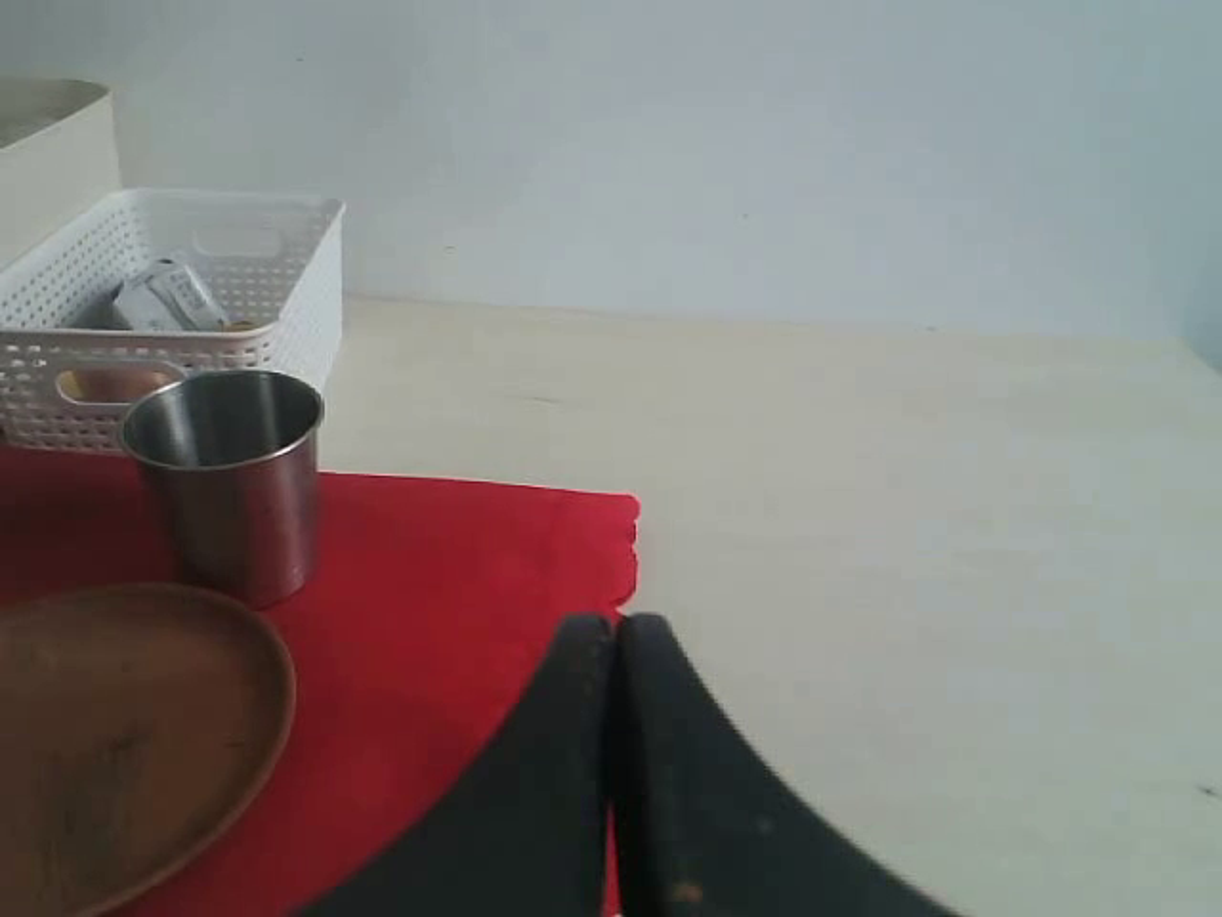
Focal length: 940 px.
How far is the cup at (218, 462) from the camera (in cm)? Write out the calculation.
True span ≈ 9.1 cm
Edges: (213, 587), (223, 371)
Span in pixels = √((223 - 213)² + (587 - 371)²) = 216 px
Distance = focal length · true span / span in pixels = 940 · 9.1 / 216 = 39.6 cm
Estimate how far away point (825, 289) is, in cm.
67.8
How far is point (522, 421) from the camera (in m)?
0.554
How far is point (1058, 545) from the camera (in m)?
0.477
